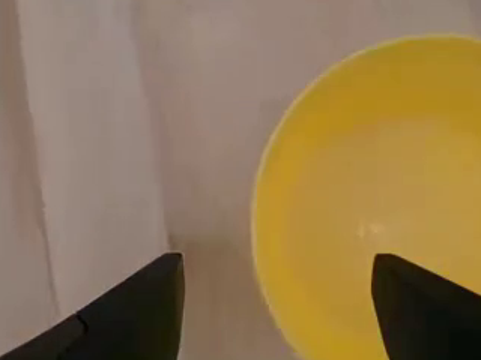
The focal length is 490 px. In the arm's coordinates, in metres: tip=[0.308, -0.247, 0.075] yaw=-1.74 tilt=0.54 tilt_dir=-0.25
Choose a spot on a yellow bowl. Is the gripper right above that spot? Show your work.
Yellow bowl: pixel (448, 161)
Going straight down, the gripper lands at: (253, 283)
Gap right in the picture ≈ 0.077 m
Gap up in the picture ≈ 0.048 m
Picture right, in the arm's axes = (cos(yaw), sin(yaw)) = (cos(-1.74), sin(-1.74)) = (-0.168, -0.986)
Picture up, in the arm's axes = (-sin(yaw), cos(yaw)) = (0.986, -0.168)
Move = gap right × picture right + gap up × picture up = 0.077 × (-0.168, -0.986) + 0.048 × (0.986, -0.168) = (0.034, -0.084) m
Goal = tip + move = (0.308, -0.247) + (0.034, -0.084) = (0.342, -0.331) m
Length of the move = √(0.034² + (-0.084)²) = 0.091 m
Lined up (within 0.02 m)? 0.091 ≥ 0.02, so no
